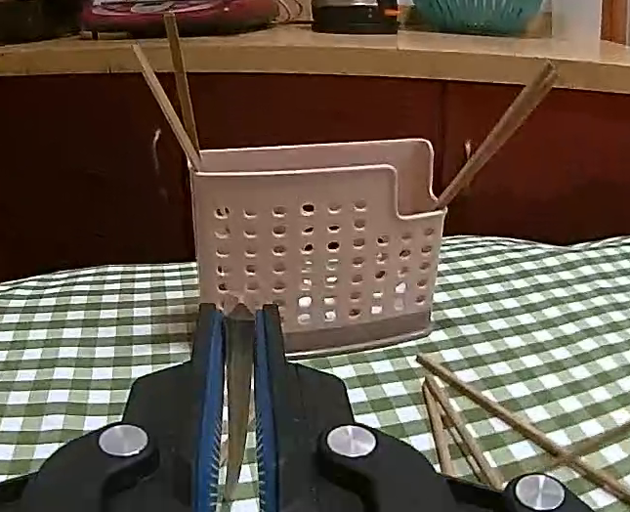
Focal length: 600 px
<question>Estimate the camera's range to the spot at (77, 315).
[A] 711 millimetres [B] 328 millimetres [C] 483 millimetres</question>
<answer>[C]</answer>
<question>How far from the camera would you say the spot at (160, 132) is?
[A] 382 millimetres [B] 176 millimetres [C] 1806 millimetres [D] 831 millimetres</question>
<answer>[D]</answer>
<question>Along the viewing direction, how far away is the spot at (68, 222)?
[A] 1857 millimetres [B] 917 millimetres [C] 3761 millimetres</question>
<answer>[B]</answer>
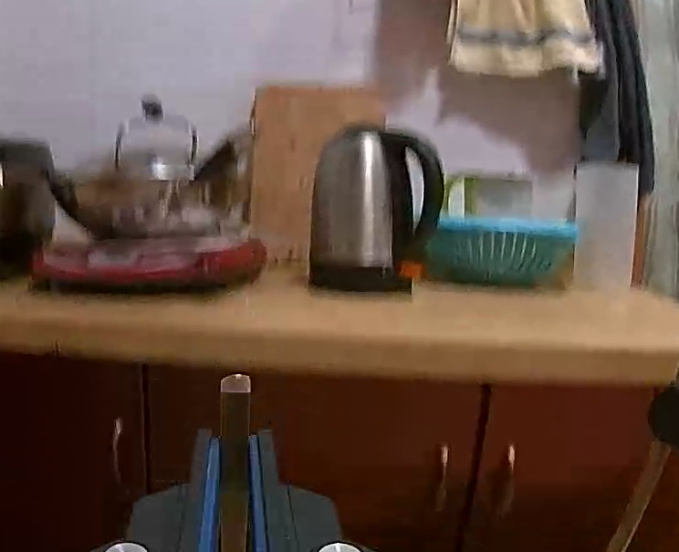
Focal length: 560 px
<question>Estimate the camera's range to the spot at (472, 276).
[A] 875 millimetres [B] 436 millimetres</question>
<answer>[A]</answer>
<question>How far from the camera would you say the spot at (273, 422) is?
[A] 1224 millimetres [B] 569 millimetres [C] 388 millimetres [D] 835 millimetres</question>
<answer>[B]</answer>
<question>Along the viewing direction, how far away is the spot at (646, 295)?
[A] 884 millimetres [B] 2090 millimetres [C] 574 millimetres [D] 1359 millimetres</question>
<answer>[A]</answer>
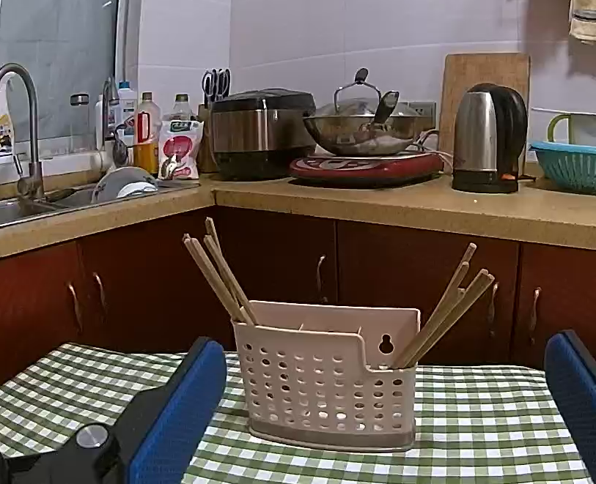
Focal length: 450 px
<question>Estimate the camera's range to the spot at (594, 9).
[A] 413 millimetres [B] 837 millimetres</question>
<answer>[B]</answer>
<question>How far from the camera would you say the spot at (201, 113) is?
[A] 1393 millimetres [B] 3267 millimetres [C] 2133 millimetres</question>
<answer>[A]</answer>
<question>Along the viewing direction, how far away is the spot at (393, 345)?
[A] 695 millimetres [B] 299 millimetres [C] 1059 millimetres [D] 456 millimetres</question>
<answer>[D]</answer>
